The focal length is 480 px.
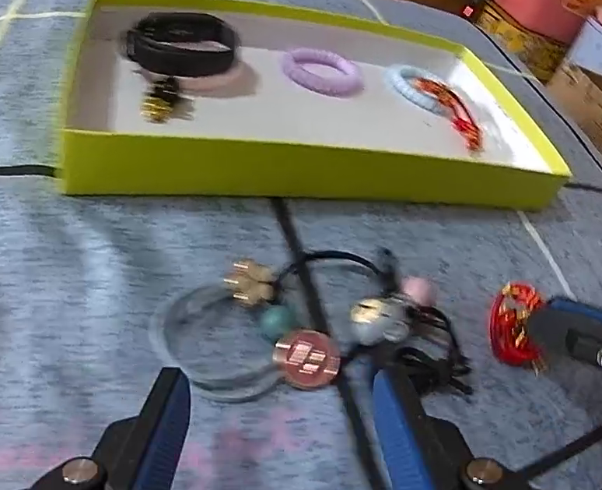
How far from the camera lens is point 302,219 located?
21.0cm

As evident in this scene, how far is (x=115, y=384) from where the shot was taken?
14.0cm

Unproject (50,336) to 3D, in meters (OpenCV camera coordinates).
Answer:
(-0.084, 0.030, 0.142)

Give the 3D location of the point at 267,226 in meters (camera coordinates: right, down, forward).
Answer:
(-0.014, -0.008, 0.202)

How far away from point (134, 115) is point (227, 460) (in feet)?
0.55

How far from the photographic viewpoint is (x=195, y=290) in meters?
0.17

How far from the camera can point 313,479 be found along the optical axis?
0.14 m

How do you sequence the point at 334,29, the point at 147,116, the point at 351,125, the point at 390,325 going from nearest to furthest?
the point at 390,325, the point at 147,116, the point at 351,125, the point at 334,29

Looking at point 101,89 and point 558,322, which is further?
point 101,89

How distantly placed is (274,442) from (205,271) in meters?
0.07

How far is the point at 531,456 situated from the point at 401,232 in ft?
0.39

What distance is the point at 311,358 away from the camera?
6.24 inches

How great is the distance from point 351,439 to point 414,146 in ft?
0.59

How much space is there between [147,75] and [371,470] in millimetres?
228

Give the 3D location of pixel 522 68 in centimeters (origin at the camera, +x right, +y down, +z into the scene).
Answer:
(23.7, -18.7, 44.7)

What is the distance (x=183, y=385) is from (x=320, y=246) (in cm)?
10.4

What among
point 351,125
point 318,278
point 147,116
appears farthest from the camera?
point 351,125

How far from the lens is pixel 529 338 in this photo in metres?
0.18

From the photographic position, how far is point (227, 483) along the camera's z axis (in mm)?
129

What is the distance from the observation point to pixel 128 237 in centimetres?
17.7

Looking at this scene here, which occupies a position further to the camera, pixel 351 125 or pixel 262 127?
pixel 351 125

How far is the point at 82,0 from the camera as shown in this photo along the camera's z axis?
0.965 ft

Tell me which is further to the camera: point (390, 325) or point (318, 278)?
point (318, 278)
